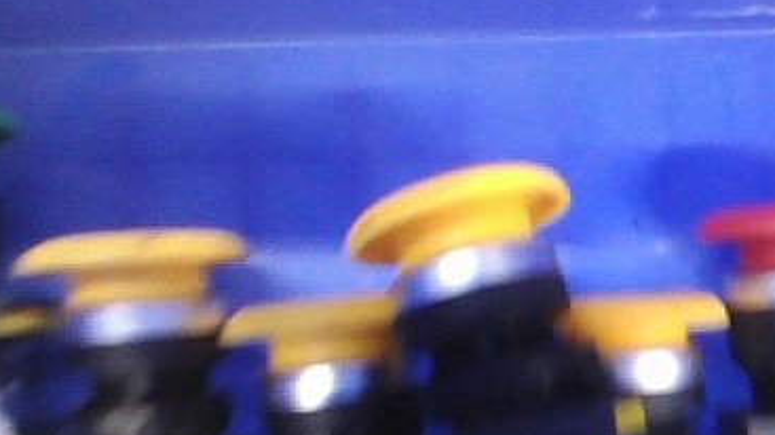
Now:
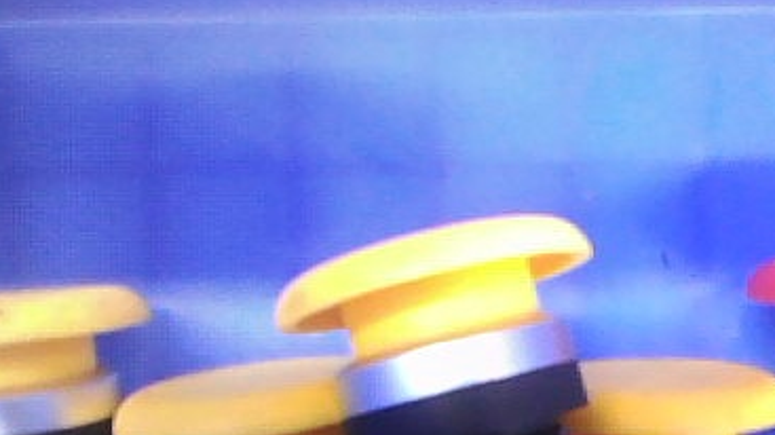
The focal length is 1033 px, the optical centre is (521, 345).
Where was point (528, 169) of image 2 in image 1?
[530, 154]
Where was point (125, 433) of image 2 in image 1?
[230, 336]
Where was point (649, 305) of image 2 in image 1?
[624, 258]
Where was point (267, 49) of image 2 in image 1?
[332, 65]
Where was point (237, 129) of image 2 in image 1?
[309, 126]
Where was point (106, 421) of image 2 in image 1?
[214, 335]
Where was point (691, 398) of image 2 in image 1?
[650, 305]
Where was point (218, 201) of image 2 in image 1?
[294, 180]
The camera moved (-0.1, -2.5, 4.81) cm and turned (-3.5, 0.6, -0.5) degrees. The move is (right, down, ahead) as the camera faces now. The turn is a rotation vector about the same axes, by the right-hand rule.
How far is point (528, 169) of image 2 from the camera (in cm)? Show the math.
Match in image 1: (530, 154)
Lens distortion: small
Corrected for the turn = (530, 154) rotated by (3.5, -0.6, 0.5) degrees = (521, 88)
Shift in y = 88 − 169 = -81 px
Pixels from centre = 88 − 345 = -257 px
Depth = (focal length × move down − pixels from centre × move ahead) / shift = (1033 × (-2.5) − (-257) × 4.81) / (-81) = (-2582.5 − (-1236.17)) / (-81) = -1346.33 / (-81) = 16.6 cm
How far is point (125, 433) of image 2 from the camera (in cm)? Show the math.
Match in image 1: (230, 336)
Lens distortion: small
Corrected for the turn = (230, 336) rotated by (3.5, -0.6, 0.5) degrees = (218, 270)
Shift in y = 270 − 433 = -163 px
Pixels from centre = 270 − 345 = -75 px
Depth = (focal length × move down − pixels from centre × move ahead) / shift = (1033 × (-2.5) − (-75) × 4.81) / (-163) = (-2582.5 − (-360.75)) / (-163) = -2221.75 / (-163) = 13.6 cm
